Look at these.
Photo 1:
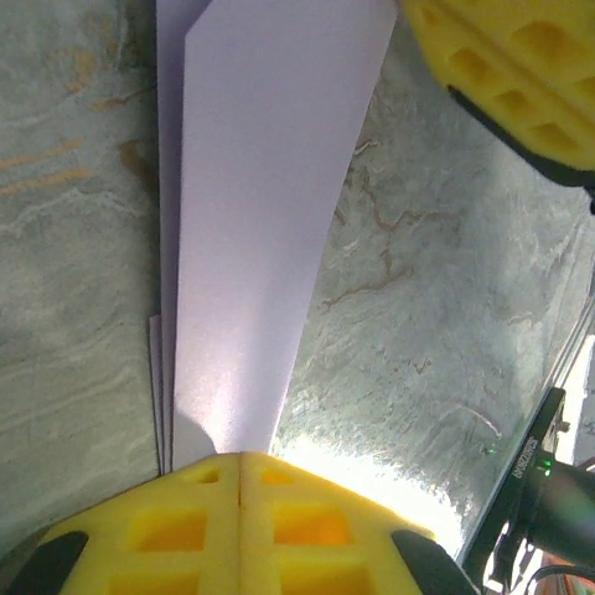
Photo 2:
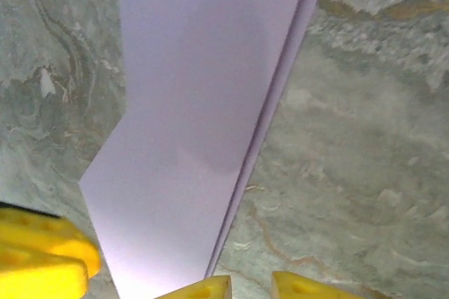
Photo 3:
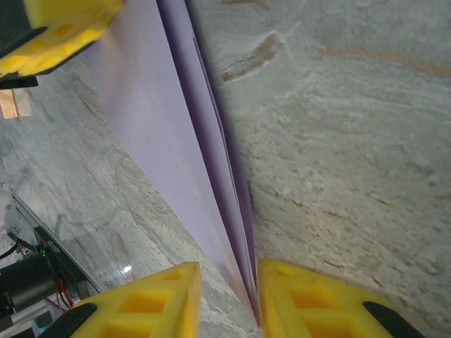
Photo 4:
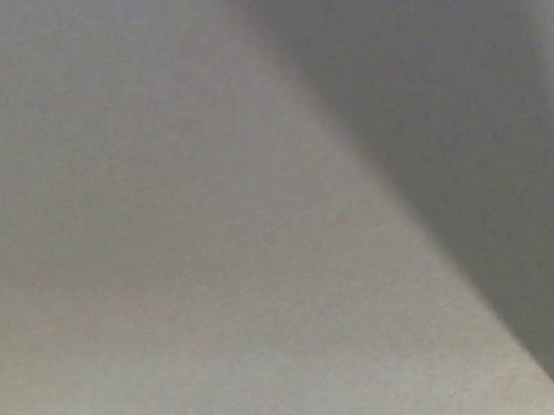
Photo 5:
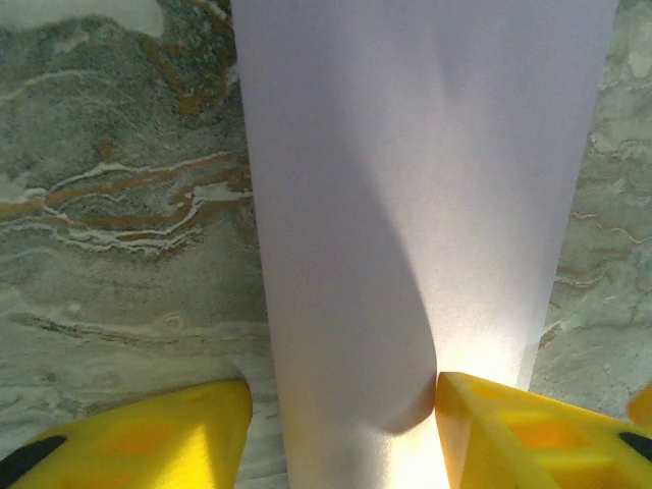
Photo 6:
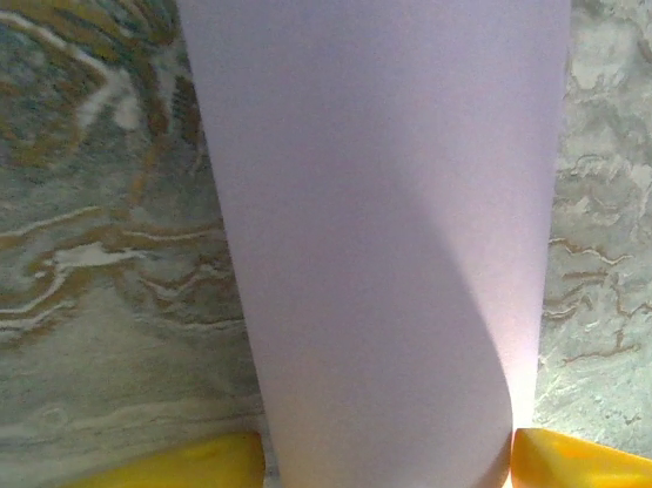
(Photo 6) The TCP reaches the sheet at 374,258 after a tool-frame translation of 0.2 cm left, 4.1 cm up and 0.4 cm forward.
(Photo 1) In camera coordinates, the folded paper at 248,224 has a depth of 8.6 cm.
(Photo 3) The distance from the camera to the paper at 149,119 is 13.0 cm.
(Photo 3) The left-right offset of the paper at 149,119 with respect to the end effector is 3.7 cm left.
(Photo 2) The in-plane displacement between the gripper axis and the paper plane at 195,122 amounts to 2.1 cm left and 2.8 cm up.
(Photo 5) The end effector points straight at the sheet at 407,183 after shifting 1.5 cm right and 4.7 cm up.
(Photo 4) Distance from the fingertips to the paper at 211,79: 4.7 cm.
